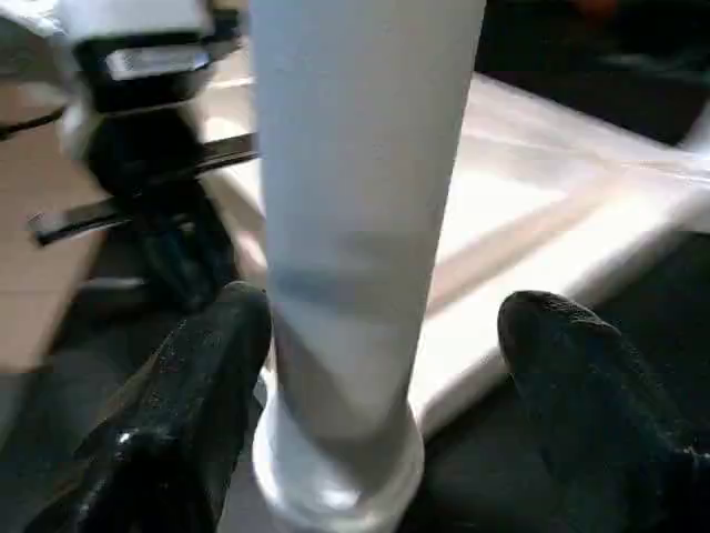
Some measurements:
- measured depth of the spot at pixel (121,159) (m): 0.209
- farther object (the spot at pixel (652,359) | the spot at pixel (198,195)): spot at pixel (198,195)
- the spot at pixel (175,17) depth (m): 0.159
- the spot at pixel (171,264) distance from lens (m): 0.204
